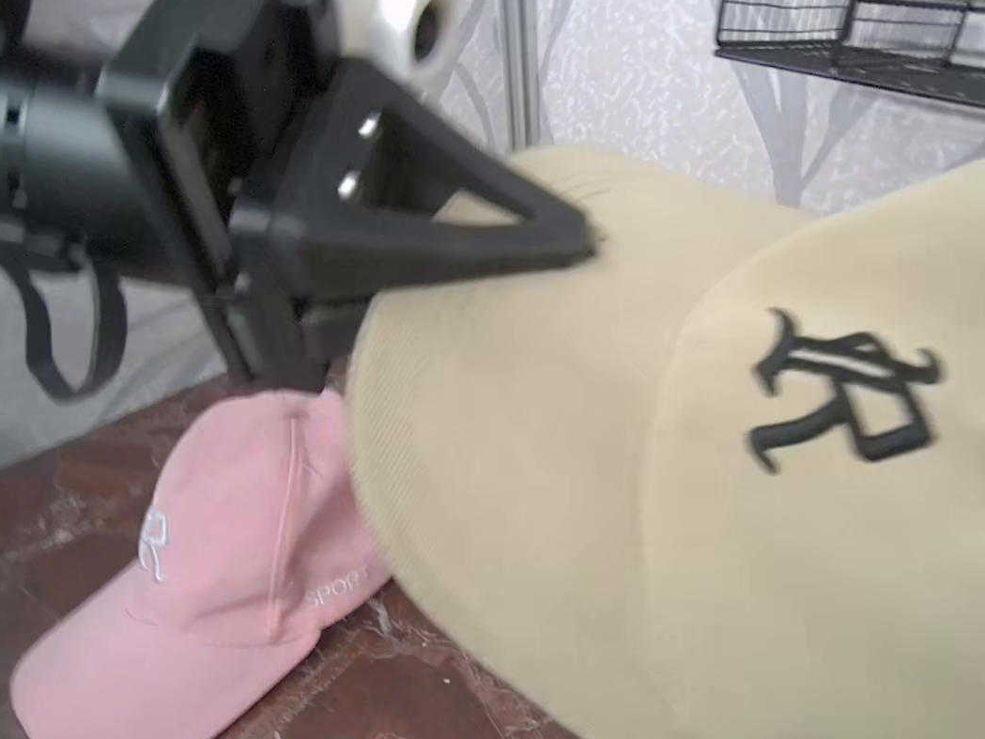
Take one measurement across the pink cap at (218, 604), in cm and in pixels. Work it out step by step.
Real size ≈ 12.4 cm
Endpoints: (143, 523), (285, 676)
Apparent size = √((285 - 143)² + (676 - 523)²) = 209 px
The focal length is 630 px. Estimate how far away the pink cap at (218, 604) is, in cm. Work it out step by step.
Distance from the camera = focal length × real size / apparent size = 630 × 12.4 / 209 = 37.4 cm
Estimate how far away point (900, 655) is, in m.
0.120
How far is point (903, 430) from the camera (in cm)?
13.8
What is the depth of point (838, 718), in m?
0.122
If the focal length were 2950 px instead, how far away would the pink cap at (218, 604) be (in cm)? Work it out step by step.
Distance from the camera = focal length × real size / apparent size = 2950 × 12.4 / 209 = 175.0 cm
